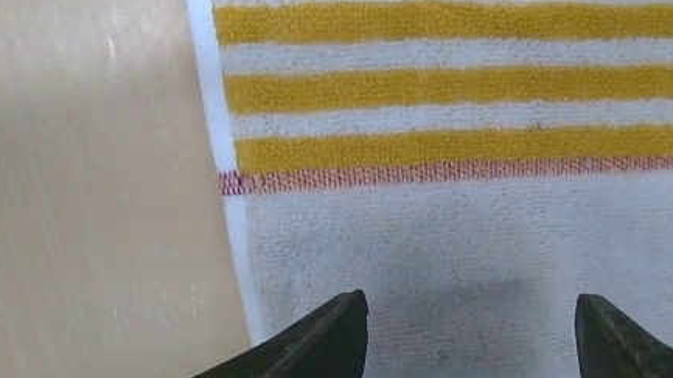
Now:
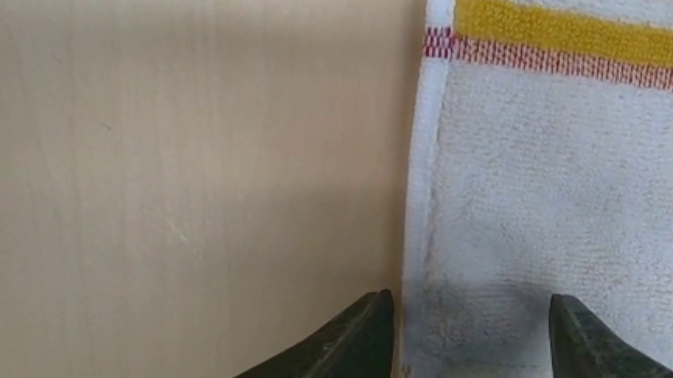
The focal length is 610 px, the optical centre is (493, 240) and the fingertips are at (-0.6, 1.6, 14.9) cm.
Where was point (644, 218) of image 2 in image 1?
[457, 293]
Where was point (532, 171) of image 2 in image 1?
[340, 271]
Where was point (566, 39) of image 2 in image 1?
[340, 157]
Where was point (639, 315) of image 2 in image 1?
out of view
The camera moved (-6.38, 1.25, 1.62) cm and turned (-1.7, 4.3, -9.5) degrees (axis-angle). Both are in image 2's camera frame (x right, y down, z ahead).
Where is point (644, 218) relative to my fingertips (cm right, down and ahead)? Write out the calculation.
Match in image 1: (457, 293)
Lens distortion: small
Corrected for the turn = (457, 293) rotated by (1.7, -4.3, 9.5) degrees = (404, 265)
Shift in x = 404 - 644 = -240 px
Pixels from centre = 404 - 493 = -89 px
Depth = (focal length * move right - pixels from centre * move ahead) / shift = (610 * (-6.38) - (-89) * 1.62) / (-240) = (-3891.8 - (-144.18)) / (-240) = -3747.62 / (-240) = 15.6 cm
Right of the camera = (x - centre x) * depth / focal length = (644 - 493) * 15.6 / 610 = 3.9 cm
Down from the camera = (y - centre y) * depth / focal length = (218 - 240) * 15.6 / 610 = -0.6 cm
Offset = (right, down, depth) - fingertips = (3.9, -0.6, 15.6) - (-0.6, 1.6, 14.9) = (4.5, -2.2, 0.7) cm
Would the fingertips close on that exact spot? no
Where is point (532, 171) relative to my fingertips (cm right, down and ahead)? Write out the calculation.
Match in image 1: (340, 271)
Lens distortion: small
Corrected for the turn = (340, 271) rotated by (1.7, -4.3, 9.5) degrees = (289, 223)
Shift in x = 289 - 532 = -243 px
Pixels from centre = 289 - 493 = -204 px
Depth = (focal length * move right - pixels from centre * move ahead) / shift = (610 * (-6.38) - (-204) * 1.62) / (-243) = (-3891.8 - (-330.48)) / (-243) = -3561.32 / (-243) = 14.7 cm
Right of the camera = (x - centre x) * depth / focal length = (532 - 493) * 14.7 / 610 = 0.9 cm
Down from the camera = (y - centre y) * depth / focal length = (171 - 240) * 14.7 / 610 = -1.7 cm
Offset = (right, down, depth) - fingertips = (0.9, -1.7, 14.7) - (-0.6, 1.6, 14.9) = (1.5, -3.3, -0.2) cm
Would the fingertips close on that exact spot? no
